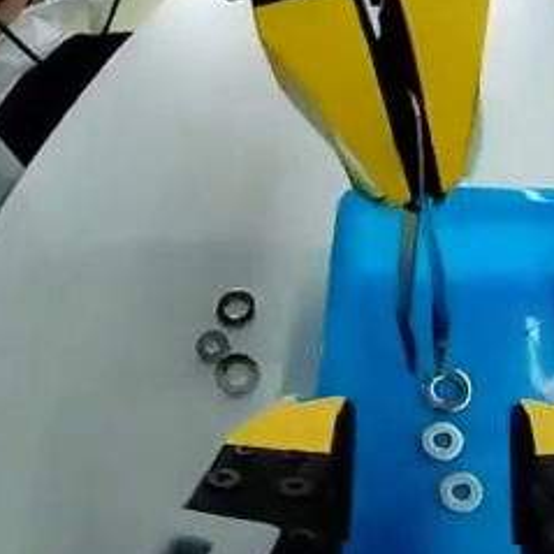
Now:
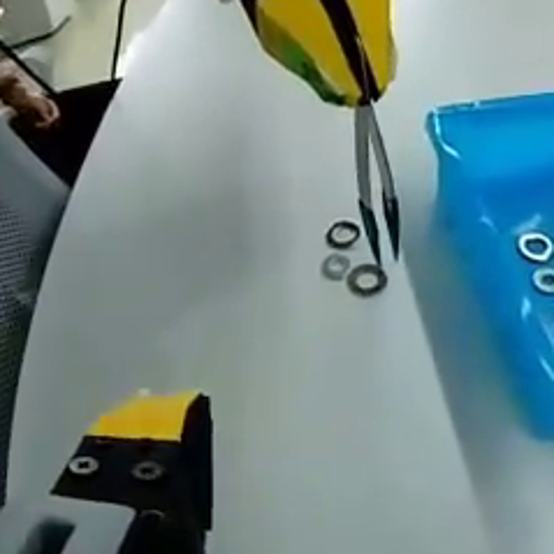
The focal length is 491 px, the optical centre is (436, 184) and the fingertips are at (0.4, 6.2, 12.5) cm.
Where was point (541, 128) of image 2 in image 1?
[526, 229]
